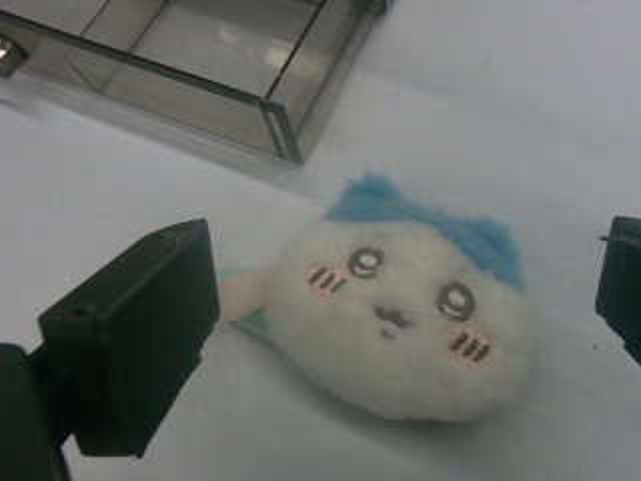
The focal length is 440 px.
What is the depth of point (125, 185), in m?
0.139
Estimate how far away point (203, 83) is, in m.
0.116
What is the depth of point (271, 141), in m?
0.132
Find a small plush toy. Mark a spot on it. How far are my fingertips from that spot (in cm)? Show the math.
Where the fingertips would meet: at (410, 273), depth ~ 11.2 cm
Small plush toy: at (403, 309), depth ~ 8.8 cm
Forward = object depth - fingertip depth = 8.8 - 11.2 = -2.4 cm
Right of the fingertips ~ -0.3 cm
Down from the fingertips ~ 0.5 cm
Total distance = sqrt(forward**2 + right**2 + down**2) = sqrt((-2.4)**2 + (-0.3)**2 + 0.5**2) = 2.5 cm
